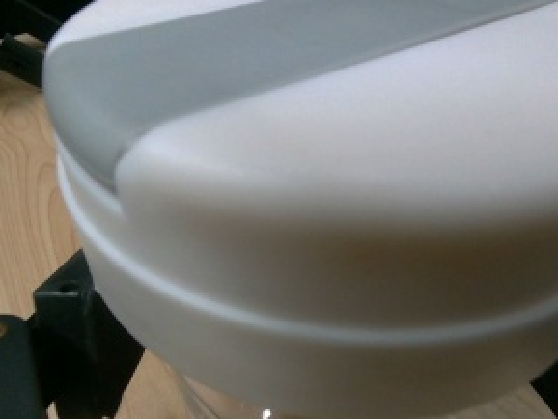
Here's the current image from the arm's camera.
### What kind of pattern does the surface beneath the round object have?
Wood grain

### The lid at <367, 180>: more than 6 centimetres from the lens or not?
No

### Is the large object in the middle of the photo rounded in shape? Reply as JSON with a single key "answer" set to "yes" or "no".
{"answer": "yes"}

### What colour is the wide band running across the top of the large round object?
Grey

